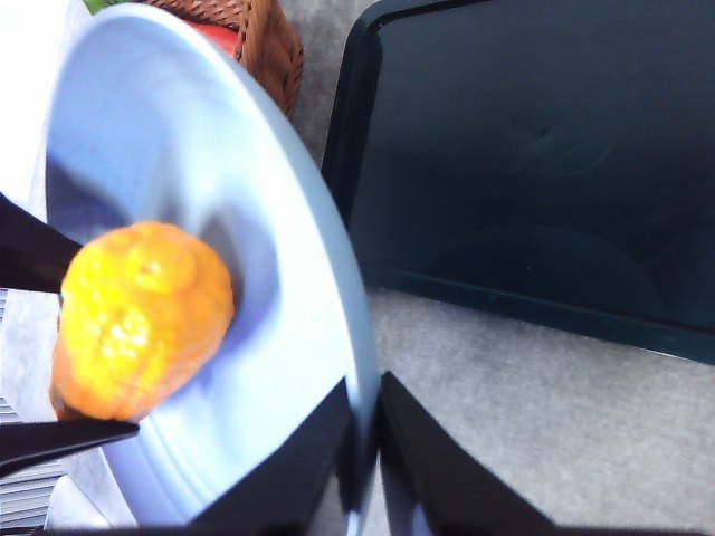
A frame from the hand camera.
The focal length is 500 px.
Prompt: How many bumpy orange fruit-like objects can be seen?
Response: Just one

Prompt: From the camera's point of view, which is nearer: the flat black rectangular tray seen at x=536, y=158 or the spot at x=272, y=285?
Response: the spot at x=272, y=285

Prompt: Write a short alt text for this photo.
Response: Robot gripper holding a plate near a dark tray

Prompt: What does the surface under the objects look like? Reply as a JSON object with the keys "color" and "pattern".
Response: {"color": "gray", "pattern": "mottled"}

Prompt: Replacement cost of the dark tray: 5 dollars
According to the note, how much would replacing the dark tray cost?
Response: 5 dollars

